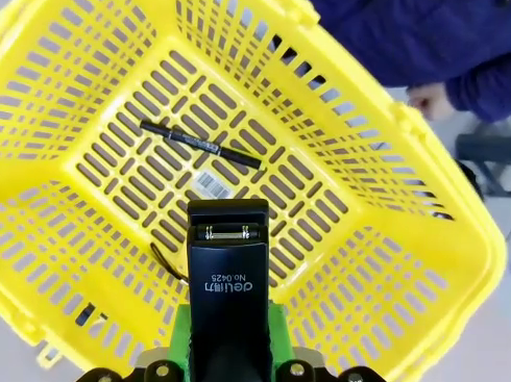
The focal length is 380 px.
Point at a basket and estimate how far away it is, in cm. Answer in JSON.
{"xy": [45, 195], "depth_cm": 32.4}
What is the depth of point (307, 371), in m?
0.100
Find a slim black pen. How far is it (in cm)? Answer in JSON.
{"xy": [236, 156], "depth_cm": 36.5}
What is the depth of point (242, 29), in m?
0.234
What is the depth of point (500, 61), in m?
0.355
